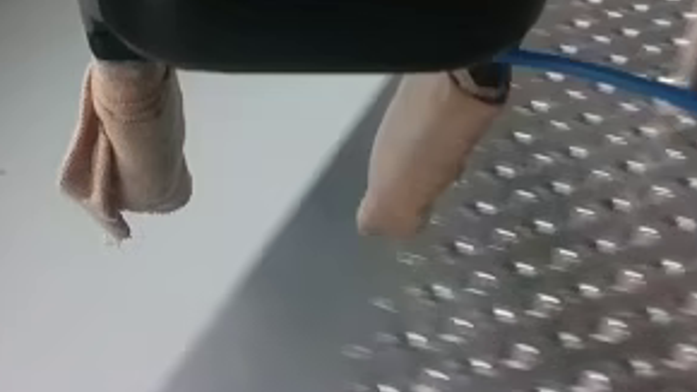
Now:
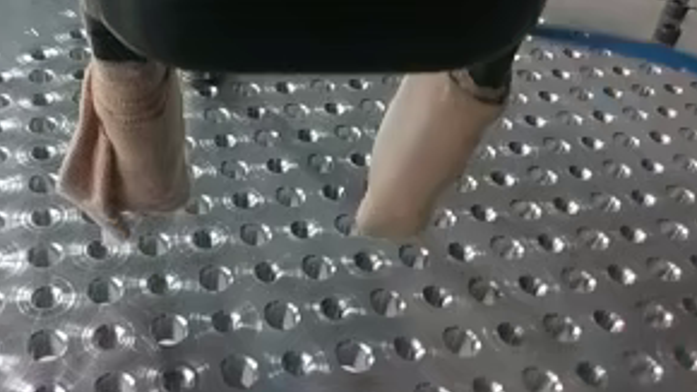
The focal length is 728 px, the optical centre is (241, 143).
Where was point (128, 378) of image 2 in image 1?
out of view
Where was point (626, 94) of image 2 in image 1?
out of view
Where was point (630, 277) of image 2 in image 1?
out of view
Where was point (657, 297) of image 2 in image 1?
out of view
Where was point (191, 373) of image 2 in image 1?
out of view
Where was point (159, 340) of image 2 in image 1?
out of view
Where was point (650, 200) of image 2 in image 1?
out of view
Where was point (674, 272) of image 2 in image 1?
out of view
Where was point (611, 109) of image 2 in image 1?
out of view
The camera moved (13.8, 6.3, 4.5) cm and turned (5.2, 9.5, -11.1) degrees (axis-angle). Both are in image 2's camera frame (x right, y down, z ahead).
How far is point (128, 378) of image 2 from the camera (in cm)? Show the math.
Match in image 1: out of view, so can't triangulate
Depth ≈ 16.5 cm
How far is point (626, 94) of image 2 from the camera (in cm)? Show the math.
Match in image 1: out of view, so can't triangulate
Depth ≈ 28.3 cm
